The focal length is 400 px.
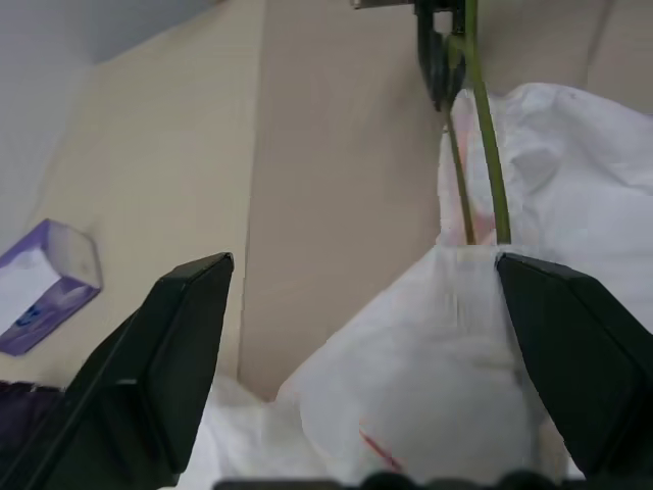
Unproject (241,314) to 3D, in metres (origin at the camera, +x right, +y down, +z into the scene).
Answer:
(-0.070, 0.056, 0.334)

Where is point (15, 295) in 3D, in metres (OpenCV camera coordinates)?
(-0.326, 0.050, 0.419)

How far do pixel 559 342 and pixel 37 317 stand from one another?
0.501 m

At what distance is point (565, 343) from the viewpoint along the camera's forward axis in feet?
0.249

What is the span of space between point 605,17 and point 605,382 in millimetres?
386

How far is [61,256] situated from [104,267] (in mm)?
45

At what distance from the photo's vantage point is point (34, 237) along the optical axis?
44.8 centimetres

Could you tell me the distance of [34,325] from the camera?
0.430 metres

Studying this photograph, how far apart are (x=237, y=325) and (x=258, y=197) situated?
13.3 cm

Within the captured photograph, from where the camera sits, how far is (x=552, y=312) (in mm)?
80

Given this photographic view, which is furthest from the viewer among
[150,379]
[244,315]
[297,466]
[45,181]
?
[45,181]

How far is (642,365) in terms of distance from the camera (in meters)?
0.060

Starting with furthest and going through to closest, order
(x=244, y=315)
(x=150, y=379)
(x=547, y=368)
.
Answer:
1. (x=244, y=315)
2. (x=547, y=368)
3. (x=150, y=379)

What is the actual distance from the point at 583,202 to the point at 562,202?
0.012 m

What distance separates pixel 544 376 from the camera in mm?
83

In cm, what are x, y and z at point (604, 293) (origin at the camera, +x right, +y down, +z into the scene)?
(5.2, 0.9, 7.4)

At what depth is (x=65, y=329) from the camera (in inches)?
17.39

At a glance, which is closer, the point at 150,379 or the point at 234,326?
the point at 150,379

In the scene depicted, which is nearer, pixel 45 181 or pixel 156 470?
pixel 156 470

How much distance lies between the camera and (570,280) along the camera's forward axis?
78mm

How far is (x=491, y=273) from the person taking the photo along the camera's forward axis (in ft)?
0.359

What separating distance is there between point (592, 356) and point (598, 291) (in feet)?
0.043
